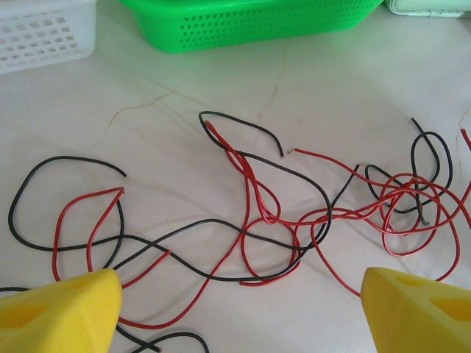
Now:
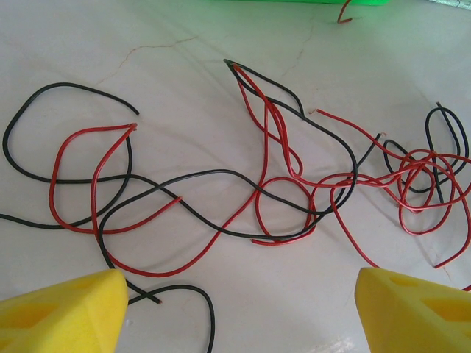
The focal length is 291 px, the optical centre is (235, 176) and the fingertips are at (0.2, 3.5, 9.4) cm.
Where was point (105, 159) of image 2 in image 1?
[100, 223]
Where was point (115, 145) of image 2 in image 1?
[108, 209]
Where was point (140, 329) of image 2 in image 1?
out of view
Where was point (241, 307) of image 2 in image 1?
[235, 347]
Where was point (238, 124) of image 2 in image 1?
[219, 171]
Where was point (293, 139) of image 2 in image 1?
[270, 181]
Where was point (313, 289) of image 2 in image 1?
[303, 322]
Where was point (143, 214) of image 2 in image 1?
[138, 269]
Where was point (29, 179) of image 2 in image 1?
[33, 251]
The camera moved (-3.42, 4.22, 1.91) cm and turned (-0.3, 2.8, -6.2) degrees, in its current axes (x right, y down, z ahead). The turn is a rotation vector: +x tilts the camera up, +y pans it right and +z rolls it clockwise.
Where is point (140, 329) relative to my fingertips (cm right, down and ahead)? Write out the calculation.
Same point in image 1: out of view, so can't triangulate
Estimated depth ≈ 21.5 cm
Right of the camera ≈ -7.2 cm
Down from the camera ≈ 11.5 cm
From the fingertips = (right, down, depth) − fingertips = (-7.2, 11.5, 21.5) − (0.2, 3.5, 9.4) = (-7.4, 8.0, 12.1) cm
Between the fingers? no
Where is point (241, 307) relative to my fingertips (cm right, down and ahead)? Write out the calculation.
Same point in image 1: (235, 347)
Lens distortion: small
With the camera's turn undone = (235, 347) rotated by (0.3, -2.8, 6.2) degrees = (202, 344)
Parallax in x = 202 − 241 = -39 px
Pixels from centre = 202 − 235 = -33 px
Depth = (focal length × move right − pixels from centre × move ahead) ÷ parallax = (291 × (-3.42) − (-33) × 1.91) ÷ (-39) = (-995.22 − (-63.03)) ÷ (-39) = -932.19 ÷ (-39) = 23.9 cm
Right of the camera ≈ 0.4 cm
Down from the camera ≈ 10.9 cm
From the fingertips = (right, down, depth) − fingertips = (0.4, 10.9, 23.9) − (0.2, 3.5, 9.4) = (0.2, 7.4, 14.5) cm
Between the fingers? no
